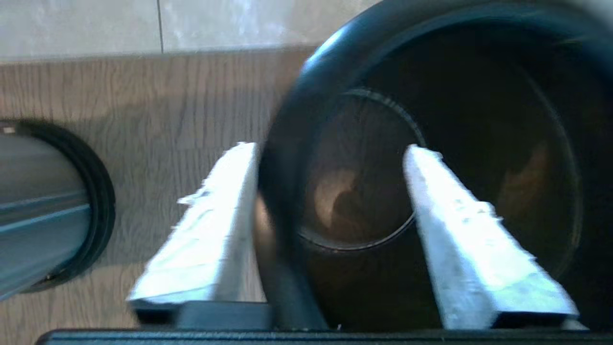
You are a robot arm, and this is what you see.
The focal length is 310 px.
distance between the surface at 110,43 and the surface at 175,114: 12.6 cm
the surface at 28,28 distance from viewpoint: 40.4 cm
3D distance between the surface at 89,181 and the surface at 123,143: 6.4 cm
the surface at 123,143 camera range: 42.1 cm
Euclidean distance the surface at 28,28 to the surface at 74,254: 30.5 cm
